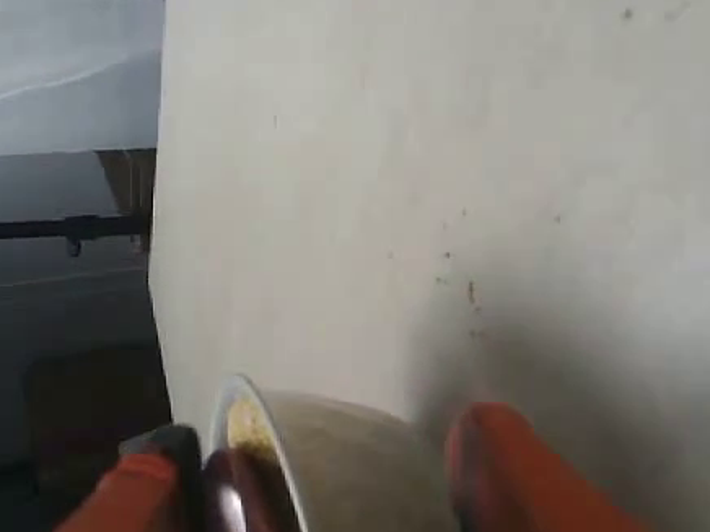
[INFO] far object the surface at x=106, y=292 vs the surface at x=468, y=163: surface at x=106, y=292
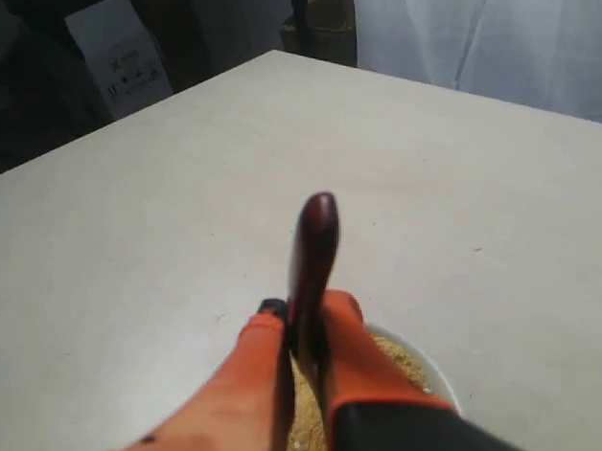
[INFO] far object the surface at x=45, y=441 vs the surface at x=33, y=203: surface at x=33, y=203
